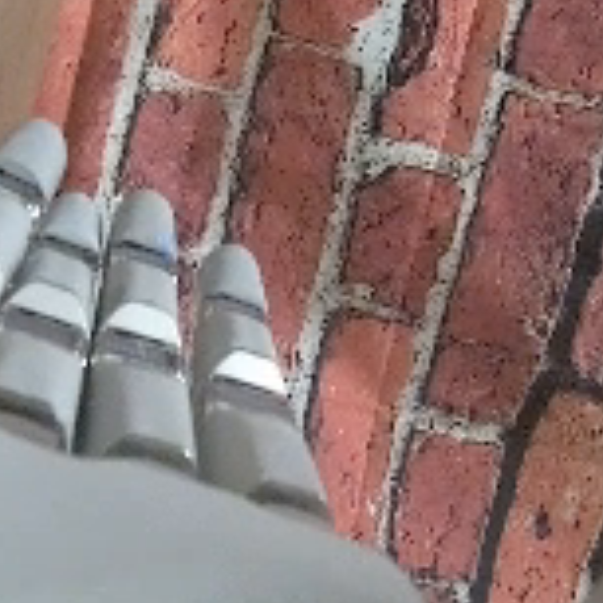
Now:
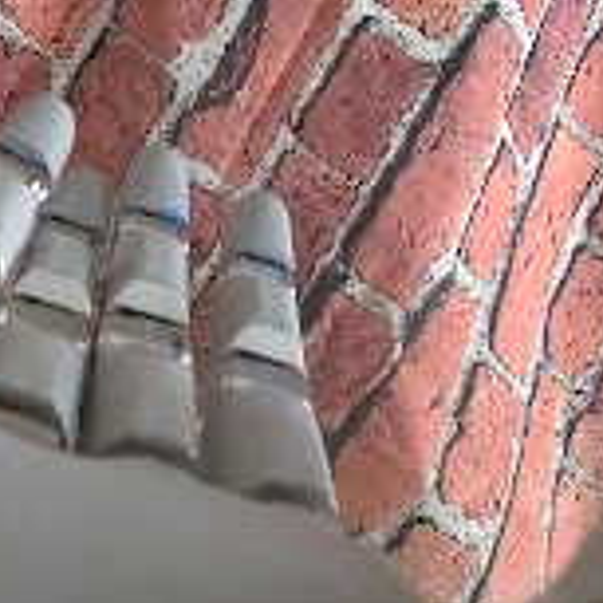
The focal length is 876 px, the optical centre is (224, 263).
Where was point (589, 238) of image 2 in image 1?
out of view
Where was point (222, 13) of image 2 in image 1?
out of view
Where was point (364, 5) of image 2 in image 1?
out of view
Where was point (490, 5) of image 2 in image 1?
out of view
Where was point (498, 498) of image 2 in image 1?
out of view
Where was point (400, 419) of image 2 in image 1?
out of view
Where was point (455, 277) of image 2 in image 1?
out of view
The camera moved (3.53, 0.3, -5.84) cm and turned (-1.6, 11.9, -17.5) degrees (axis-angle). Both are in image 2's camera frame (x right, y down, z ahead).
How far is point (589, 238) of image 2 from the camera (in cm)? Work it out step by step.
Match in image 1: out of view, so can't triangulate
Depth ≈ 69.8 cm
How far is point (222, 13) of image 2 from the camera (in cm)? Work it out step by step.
Match in image 1: out of view, so can't triangulate
Depth ≈ 56.7 cm
